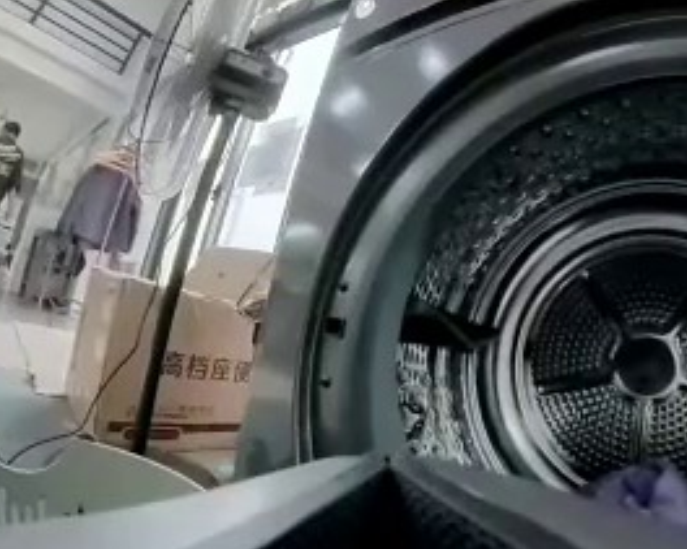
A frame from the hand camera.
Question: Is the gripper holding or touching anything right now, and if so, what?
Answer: Nothing that I can see

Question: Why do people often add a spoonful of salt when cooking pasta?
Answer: To season the pasta

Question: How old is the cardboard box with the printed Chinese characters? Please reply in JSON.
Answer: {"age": null, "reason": "The photo can't show how old the cardboard box is."}

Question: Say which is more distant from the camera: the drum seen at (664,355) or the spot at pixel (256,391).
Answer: The drum seen at (664,355).

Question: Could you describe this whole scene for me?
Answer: The view is tilted and looks into the open metal drum of a front-loading laundry machine, with some purple fabric at the lower right. To the left are a fan on a dark pole and a cardboard box printed with Chinese characters. Farther back in the bright room, a dark garment is hanging and a person is partly visible at the edge.

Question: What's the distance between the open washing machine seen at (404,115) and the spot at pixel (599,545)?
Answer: About 28.0 centimetres.

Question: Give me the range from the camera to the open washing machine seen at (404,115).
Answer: About 27.8 centimetres.

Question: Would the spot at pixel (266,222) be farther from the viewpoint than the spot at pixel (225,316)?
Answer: Yes.

